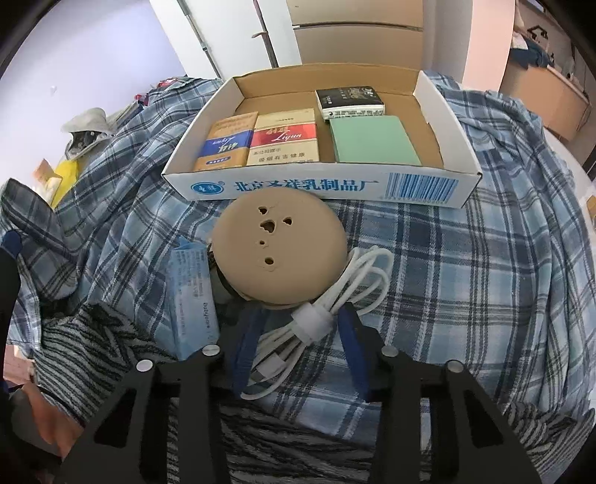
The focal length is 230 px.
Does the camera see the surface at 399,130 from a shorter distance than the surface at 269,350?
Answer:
no
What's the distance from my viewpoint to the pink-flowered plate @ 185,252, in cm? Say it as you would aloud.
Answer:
no pink-flowered plate in this image
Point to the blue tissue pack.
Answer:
190,298
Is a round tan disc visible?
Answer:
yes
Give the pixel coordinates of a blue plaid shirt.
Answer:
484,260
